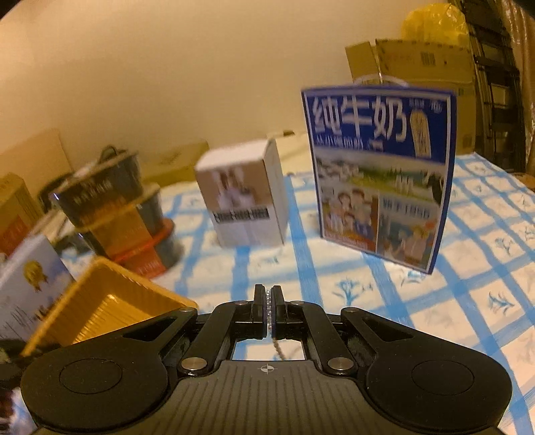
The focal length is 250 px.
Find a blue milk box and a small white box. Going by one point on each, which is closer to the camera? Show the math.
Blue milk box: at (383, 144), depth ≈ 29.3 cm
Small white box: at (240, 180), depth ≈ 42.1 cm
Comparison: 29.3 < 42.1
Closer to the camera: blue milk box
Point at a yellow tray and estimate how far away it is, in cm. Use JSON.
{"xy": [110, 298], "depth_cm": 37.2}
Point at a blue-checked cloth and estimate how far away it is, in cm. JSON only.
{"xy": [476, 301], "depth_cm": 26.5}
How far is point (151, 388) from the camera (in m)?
0.04
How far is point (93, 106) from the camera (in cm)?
99.3
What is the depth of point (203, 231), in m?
0.61
